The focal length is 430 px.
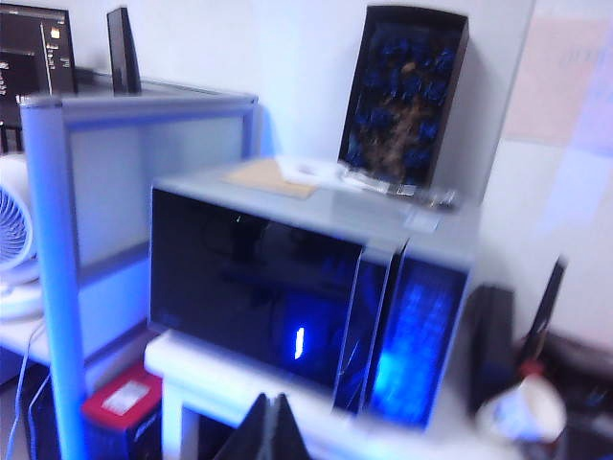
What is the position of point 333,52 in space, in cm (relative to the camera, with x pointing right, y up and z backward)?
(5.4, 43.4, -107.7)

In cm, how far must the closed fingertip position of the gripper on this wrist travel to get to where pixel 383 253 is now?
42.5

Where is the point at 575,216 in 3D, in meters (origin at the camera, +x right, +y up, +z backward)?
(0.487, 0.023, -0.811)

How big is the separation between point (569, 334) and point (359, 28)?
81.3cm

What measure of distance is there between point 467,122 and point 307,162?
402 mm

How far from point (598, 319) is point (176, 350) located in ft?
2.586

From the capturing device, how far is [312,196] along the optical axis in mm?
676

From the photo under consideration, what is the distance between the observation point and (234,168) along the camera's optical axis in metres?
0.774

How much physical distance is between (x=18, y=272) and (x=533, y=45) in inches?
40.87

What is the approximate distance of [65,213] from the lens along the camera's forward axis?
0.671m

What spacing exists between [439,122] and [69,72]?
0.991 m

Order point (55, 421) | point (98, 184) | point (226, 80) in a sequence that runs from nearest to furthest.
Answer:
1. point (98, 184)
2. point (55, 421)
3. point (226, 80)

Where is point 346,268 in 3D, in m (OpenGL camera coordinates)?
(0.044, -0.052, -0.557)

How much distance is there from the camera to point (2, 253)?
0.834 meters

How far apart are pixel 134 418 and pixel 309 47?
2.964ft

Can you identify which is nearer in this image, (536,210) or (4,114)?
(536,210)

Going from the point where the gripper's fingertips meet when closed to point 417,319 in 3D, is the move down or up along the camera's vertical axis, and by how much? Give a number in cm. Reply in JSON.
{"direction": "down", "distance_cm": 7.3}

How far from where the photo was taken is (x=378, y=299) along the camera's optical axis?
506 millimetres

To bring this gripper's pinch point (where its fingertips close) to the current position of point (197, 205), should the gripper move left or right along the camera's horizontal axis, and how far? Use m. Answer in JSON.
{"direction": "left", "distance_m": 0.153}

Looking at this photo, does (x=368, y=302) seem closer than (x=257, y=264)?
Yes

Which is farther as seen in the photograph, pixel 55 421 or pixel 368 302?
pixel 55 421

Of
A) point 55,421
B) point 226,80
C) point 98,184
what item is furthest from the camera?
point 226,80

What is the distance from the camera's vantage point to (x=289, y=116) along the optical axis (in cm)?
117.0

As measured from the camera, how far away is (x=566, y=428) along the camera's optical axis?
572 millimetres

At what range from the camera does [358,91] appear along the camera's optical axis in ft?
3.208

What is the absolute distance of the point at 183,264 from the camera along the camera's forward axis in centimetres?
65.9

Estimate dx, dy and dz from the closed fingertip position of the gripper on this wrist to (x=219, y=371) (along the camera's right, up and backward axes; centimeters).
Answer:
(-13.6, -18.7, -59.0)
